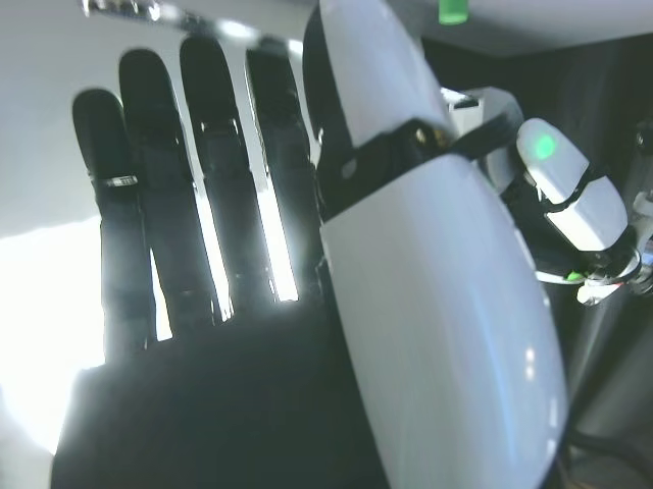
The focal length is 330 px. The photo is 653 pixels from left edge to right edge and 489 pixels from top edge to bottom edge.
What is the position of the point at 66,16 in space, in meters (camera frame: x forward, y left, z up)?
(0.230, 0.200, 0.188)

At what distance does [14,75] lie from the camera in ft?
0.73

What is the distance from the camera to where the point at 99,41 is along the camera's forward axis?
24.6 cm

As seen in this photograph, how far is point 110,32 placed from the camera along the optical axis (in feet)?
0.81

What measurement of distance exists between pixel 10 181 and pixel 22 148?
0.03 metres

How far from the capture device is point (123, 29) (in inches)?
9.95

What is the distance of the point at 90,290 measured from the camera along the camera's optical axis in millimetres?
282

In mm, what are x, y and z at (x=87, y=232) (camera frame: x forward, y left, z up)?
(271, 207, 26)

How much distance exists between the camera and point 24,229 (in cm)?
24.7

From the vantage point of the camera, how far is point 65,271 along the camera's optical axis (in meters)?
0.27

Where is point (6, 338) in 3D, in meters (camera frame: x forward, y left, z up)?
(0.257, 0.271, -0.064)

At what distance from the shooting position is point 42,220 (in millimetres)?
252

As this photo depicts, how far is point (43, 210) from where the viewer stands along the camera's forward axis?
9.88 inches
